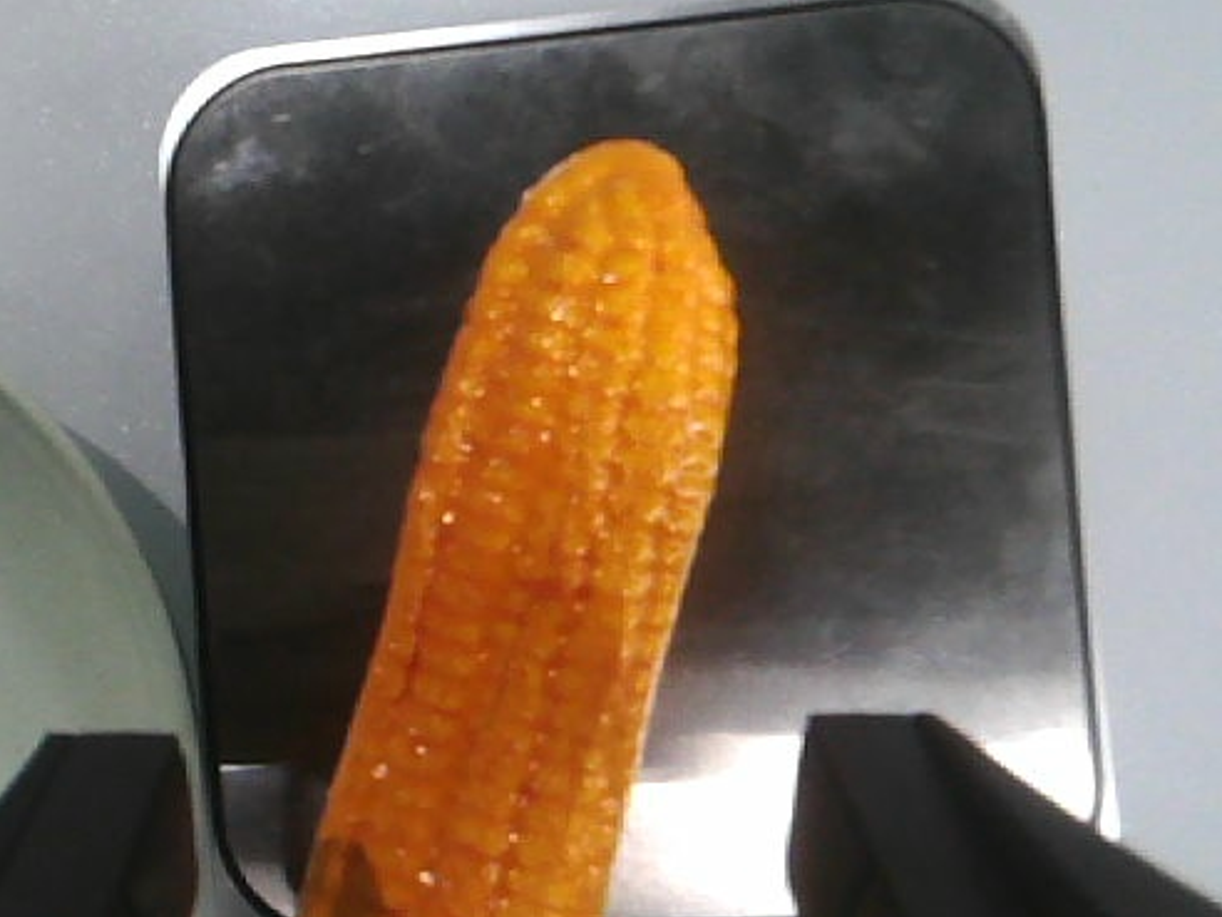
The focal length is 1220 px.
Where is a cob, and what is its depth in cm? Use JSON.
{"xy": [465, 843], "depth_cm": 15.3}
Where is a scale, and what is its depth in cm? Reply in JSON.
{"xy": [885, 565], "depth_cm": 18.5}
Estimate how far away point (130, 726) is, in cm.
22.4
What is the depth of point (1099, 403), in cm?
21.7
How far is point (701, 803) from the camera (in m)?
0.187
